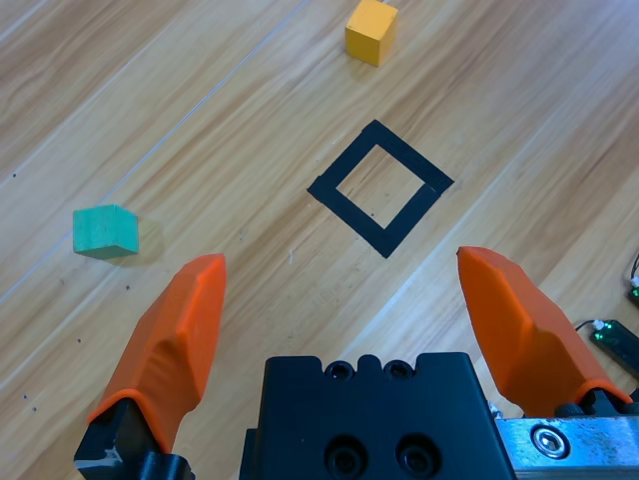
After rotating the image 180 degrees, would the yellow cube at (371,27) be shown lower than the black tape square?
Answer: yes
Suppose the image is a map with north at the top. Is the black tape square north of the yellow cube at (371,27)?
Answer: no
